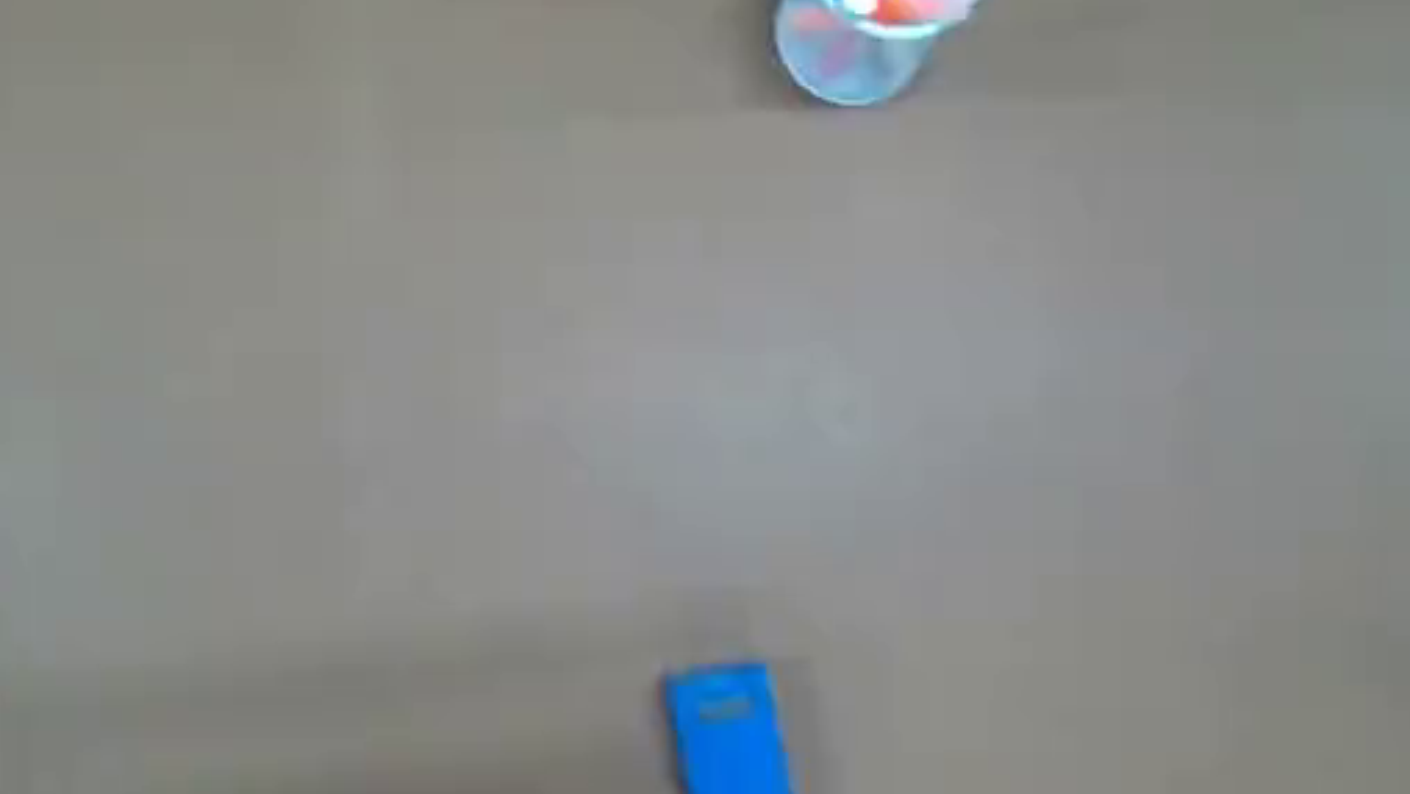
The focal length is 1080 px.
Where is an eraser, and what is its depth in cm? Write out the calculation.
Position in the image: (728, 773)
Edge pixels: (679, 781), (790, 759)
Size in pixels = sqrt((790 - 679)**2 + (781 - 759)**2) = 113 px
Actual size ~ 5.9 cm
Depth = focal length * actual size / size in pixels = 1080 * 5.9 / 113 = 56.4 cm
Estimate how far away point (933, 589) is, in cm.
59.9
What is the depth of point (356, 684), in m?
0.570
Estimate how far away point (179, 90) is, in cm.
56.5
